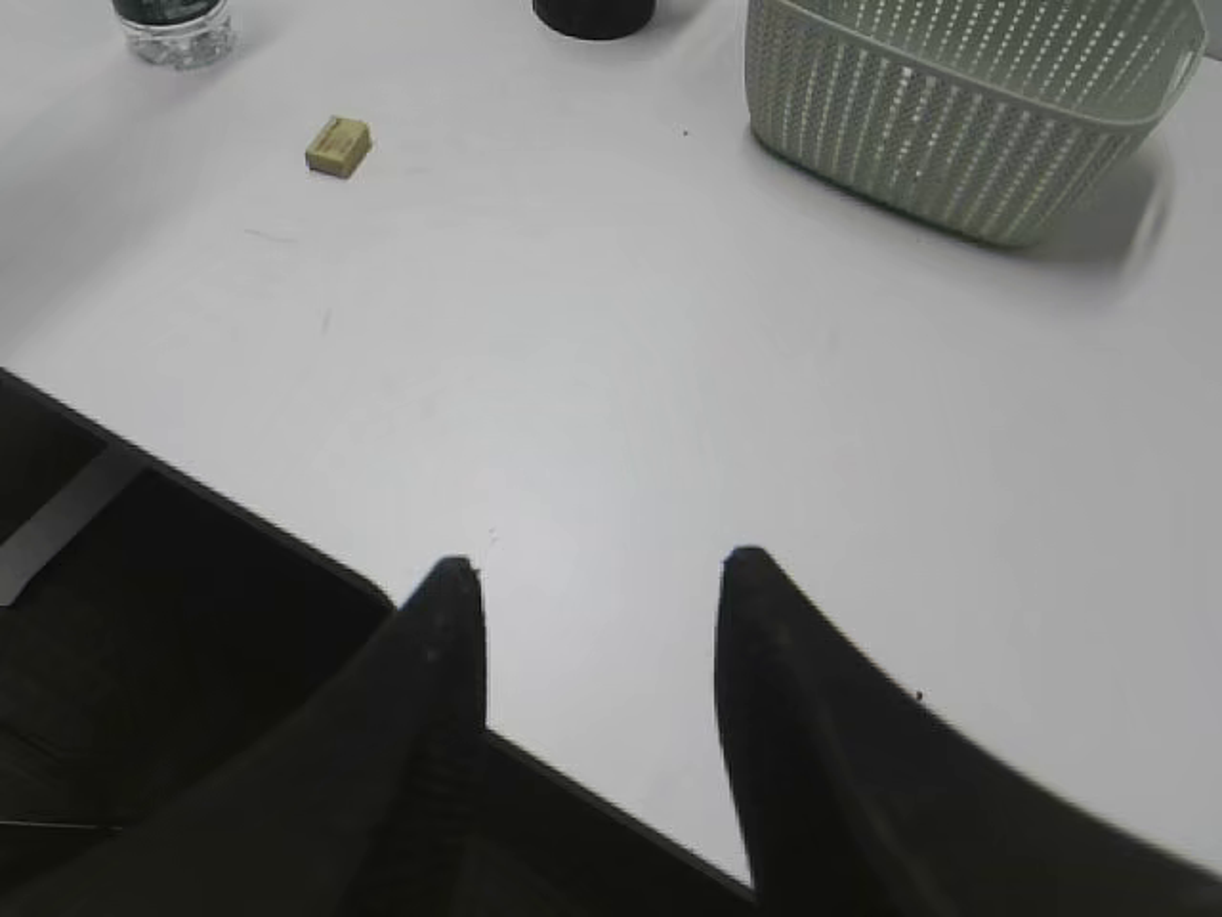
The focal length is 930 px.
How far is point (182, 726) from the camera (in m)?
1.013
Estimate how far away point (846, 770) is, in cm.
7.3
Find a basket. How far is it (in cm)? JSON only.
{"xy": [953, 115], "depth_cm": 42.9}
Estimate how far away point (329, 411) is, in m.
0.403
